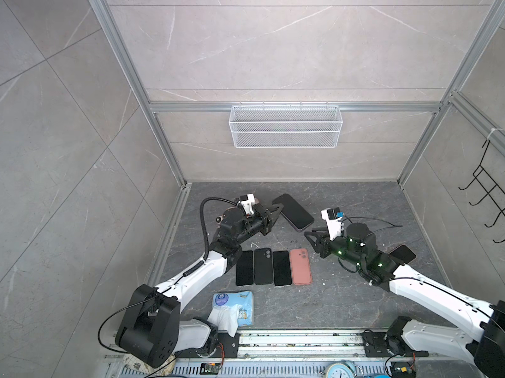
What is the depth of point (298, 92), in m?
0.91
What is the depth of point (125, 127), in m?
0.82
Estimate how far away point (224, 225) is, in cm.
60.4
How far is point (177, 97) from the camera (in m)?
0.92
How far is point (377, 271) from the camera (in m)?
0.56
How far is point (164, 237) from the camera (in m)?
1.07
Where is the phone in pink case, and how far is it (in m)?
(282, 272), 0.901 m
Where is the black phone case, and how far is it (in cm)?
(263, 257), 95.1 cm
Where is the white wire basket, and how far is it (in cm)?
(280, 130), 95.6 cm
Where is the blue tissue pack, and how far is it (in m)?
(245, 299), 0.794 m
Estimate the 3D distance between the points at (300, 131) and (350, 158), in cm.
34.8
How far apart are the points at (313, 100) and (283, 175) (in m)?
0.43
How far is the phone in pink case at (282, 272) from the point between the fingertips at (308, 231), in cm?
24.1
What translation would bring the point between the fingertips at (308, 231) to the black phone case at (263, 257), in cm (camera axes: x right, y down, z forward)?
-16.5, 13.3, 18.7
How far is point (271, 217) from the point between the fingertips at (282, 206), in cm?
7.8
